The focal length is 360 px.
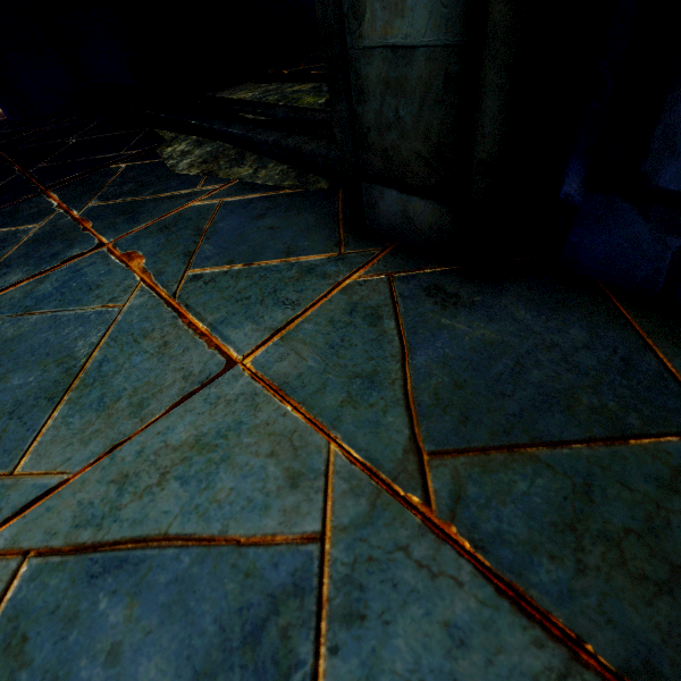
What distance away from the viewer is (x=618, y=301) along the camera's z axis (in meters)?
0.94

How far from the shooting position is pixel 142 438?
856 millimetres

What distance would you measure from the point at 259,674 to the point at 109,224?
1.95 m

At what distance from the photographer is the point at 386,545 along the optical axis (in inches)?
24.1

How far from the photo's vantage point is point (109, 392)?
1008mm

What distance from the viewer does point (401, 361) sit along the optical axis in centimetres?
92

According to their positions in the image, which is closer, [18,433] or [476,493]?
[476,493]

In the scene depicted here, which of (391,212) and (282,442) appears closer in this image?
(282,442)

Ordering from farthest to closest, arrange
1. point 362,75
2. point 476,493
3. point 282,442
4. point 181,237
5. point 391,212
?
point 181,237 > point 391,212 > point 362,75 > point 282,442 > point 476,493

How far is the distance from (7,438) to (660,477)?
145 cm

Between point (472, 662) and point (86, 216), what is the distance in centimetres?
234

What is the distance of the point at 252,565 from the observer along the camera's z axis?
0.63 metres

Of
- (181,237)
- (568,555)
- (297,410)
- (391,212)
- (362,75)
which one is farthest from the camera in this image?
(181,237)

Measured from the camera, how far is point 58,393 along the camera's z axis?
3.39 feet

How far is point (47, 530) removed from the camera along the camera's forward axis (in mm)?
734

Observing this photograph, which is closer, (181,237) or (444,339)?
(444,339)

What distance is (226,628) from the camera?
1.87 feet

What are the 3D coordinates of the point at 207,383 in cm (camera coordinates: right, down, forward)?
(-36, 11, 98)

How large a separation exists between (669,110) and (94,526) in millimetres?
1413

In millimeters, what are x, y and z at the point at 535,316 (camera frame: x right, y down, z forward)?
(520, -65, 957)

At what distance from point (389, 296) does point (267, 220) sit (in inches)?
30.0

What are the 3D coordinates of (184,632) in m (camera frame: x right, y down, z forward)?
(-0.25, 0.46, 0.57)

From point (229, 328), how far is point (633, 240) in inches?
43.7
